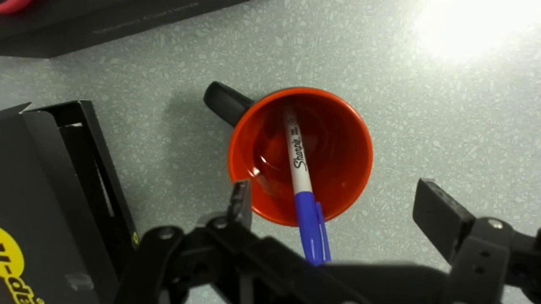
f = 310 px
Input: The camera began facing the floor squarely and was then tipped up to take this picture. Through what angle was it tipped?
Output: approx. 14 degrees
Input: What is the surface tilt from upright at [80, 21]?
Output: approx. 2 degrees
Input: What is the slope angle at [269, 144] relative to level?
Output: approx. 10 degrees
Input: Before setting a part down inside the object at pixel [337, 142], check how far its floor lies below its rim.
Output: approx. 0.079 m
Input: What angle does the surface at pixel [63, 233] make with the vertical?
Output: approx. 80 degrees
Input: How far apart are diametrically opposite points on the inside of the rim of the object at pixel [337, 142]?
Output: approx. 0.083 m
